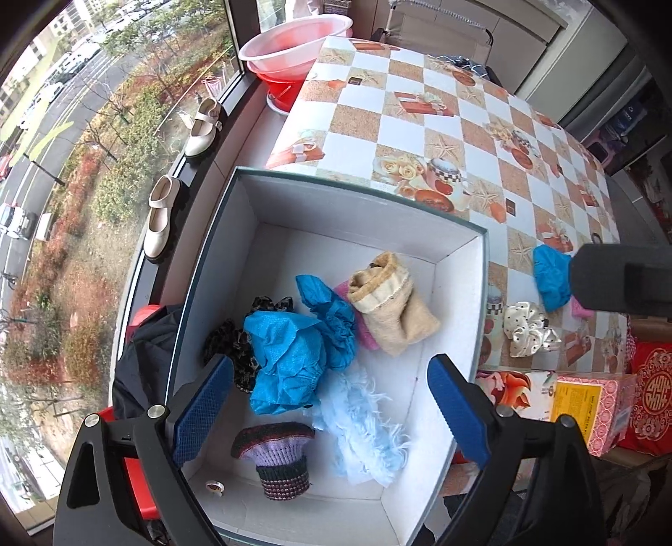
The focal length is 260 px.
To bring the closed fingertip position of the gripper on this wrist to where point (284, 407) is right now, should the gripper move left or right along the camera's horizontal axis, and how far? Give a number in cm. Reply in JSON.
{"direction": "left", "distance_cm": 3.2}

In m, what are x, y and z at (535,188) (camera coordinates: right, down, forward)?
(0.342, -0.163, 0.304)

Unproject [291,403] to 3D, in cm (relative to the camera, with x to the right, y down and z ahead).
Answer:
(-2.7, 8.3, 16.9)

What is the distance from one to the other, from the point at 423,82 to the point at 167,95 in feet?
7.911

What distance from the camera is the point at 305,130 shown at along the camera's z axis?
11.49 inches

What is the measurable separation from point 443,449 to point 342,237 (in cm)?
21.4

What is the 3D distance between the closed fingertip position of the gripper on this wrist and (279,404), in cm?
7.2

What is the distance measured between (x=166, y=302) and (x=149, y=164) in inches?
57.32

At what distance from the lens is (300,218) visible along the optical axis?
0.238 metres

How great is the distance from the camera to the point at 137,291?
1.932 feet

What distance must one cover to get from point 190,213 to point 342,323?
70.2cm

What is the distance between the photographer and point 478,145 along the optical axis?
0.308 m

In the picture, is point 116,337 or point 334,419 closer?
point 334,419

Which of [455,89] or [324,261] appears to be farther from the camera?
[455,89]

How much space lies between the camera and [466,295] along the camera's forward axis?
18.8cm

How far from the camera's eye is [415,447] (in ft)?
0.629

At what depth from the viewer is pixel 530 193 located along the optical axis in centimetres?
30.0

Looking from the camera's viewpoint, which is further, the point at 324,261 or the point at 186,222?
the point at 186,222

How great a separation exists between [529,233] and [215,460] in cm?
49.6

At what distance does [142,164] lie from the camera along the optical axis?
1.387m

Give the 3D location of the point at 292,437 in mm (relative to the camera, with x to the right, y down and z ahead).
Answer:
(-31, 128, 191)

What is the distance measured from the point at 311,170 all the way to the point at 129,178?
193.9 centimetres

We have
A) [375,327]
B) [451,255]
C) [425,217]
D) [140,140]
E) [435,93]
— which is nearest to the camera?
[425,217]

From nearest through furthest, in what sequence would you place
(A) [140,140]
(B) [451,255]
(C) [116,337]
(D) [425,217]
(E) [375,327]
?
(D) [425,217]
(E) [375,327]
(B) [451,255]
(C) [116,337]
(A) [140,140]

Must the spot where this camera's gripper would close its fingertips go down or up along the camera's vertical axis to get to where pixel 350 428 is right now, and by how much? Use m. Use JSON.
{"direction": "down", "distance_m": 0.086}

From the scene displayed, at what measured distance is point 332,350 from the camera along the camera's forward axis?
0.636ft

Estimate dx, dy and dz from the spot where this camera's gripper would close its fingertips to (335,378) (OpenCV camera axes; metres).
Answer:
(0.005, 0.040, 0.071)
